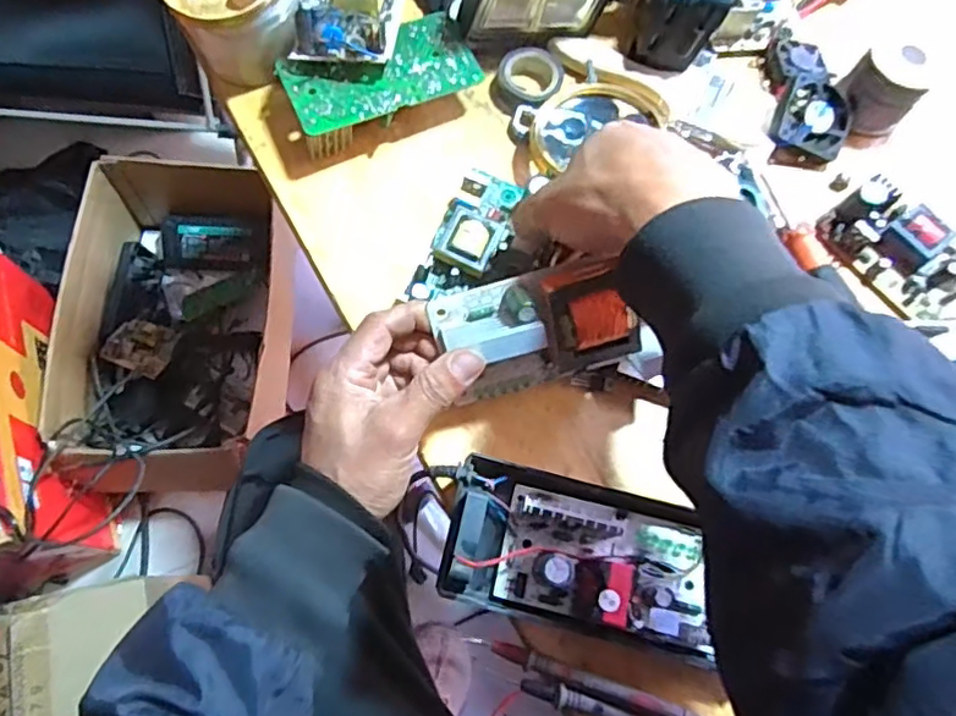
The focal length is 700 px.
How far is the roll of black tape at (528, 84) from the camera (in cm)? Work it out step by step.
Edge pixels: (492, 80), (563, 80)
True size ≈ 5.4 cm
Size in pixels = 563 − 492 = 71 px
Depth = focal length × true size ÷ size in pixels = 700 × 5.4 ÷ 71 = 53.2 cm
